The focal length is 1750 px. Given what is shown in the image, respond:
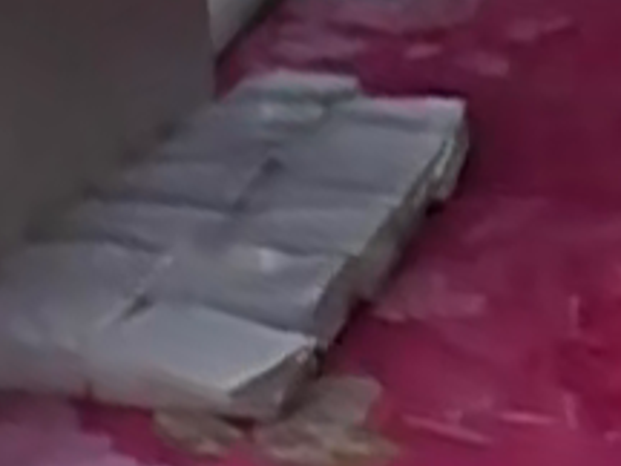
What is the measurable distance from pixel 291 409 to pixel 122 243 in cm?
15.0

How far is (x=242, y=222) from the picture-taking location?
0.86 meters

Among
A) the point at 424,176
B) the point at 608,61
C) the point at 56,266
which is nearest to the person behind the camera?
the point at 56,266

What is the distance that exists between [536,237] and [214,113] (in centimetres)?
23.1

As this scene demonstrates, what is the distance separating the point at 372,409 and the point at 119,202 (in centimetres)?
21.6

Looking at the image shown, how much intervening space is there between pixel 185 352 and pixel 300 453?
7.4 cm

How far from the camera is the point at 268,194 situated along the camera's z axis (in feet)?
2.92

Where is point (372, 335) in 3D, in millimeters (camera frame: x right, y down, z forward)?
(27, 46, 791)

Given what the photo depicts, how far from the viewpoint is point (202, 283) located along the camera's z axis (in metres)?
0.80

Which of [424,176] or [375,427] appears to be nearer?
[375,427]

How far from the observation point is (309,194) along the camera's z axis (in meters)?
0.87

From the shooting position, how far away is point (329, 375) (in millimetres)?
767

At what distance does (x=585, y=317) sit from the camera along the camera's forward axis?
0.80 m

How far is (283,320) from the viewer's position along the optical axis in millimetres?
781

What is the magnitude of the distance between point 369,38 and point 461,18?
0.07 metres

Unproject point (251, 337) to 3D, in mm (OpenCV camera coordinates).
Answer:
(-25, 45, 760)

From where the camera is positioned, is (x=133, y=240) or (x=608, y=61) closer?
(x=133, y=240)

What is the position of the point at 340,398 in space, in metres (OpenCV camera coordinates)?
(0.013, 0.070, 0.750)

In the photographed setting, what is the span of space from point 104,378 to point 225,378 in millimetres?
60

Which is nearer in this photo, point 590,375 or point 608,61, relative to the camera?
point 590,375

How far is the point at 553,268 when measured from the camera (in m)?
0.84

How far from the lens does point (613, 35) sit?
3.895 feet

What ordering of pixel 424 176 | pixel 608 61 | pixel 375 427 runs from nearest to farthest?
pixel 375 427 → pixel 424 176 → pixel 608 61
